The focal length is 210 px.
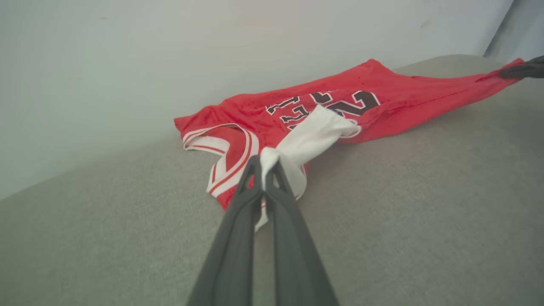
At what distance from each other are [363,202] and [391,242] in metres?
0.046

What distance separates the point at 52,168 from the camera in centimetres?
47.9

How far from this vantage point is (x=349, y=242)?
0.192 meters

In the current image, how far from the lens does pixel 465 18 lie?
0.693m

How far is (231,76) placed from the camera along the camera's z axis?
0.505 m

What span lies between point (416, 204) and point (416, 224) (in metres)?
0.024

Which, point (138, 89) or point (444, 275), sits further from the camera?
point (138, 89)

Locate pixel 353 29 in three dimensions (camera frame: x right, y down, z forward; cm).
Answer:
(21.5, -31.0, 55.6)

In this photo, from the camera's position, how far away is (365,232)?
0.650ft

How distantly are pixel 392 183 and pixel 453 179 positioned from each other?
7.0 cm

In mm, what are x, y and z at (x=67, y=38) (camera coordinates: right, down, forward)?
(-373, -192, 353)

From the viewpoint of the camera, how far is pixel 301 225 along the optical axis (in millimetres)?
67

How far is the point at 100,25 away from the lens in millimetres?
361

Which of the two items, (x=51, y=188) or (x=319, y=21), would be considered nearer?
(x=51, y=188)

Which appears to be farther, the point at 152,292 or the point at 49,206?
the point at 49,206

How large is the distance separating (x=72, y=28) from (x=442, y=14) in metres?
0.973

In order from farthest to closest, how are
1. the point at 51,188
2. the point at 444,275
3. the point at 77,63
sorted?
the point at 77,63 > the point at 51,188 > the point at 444,275

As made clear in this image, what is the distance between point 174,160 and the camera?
0.306 metres

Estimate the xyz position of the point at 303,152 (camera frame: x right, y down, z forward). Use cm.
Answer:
(2.6, 0.6, 18.0)

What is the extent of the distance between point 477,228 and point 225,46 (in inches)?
19.79

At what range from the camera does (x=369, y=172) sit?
249 mm

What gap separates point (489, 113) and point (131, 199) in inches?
21.06

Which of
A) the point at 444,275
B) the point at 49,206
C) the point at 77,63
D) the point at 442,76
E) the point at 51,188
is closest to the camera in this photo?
the point at 444,275
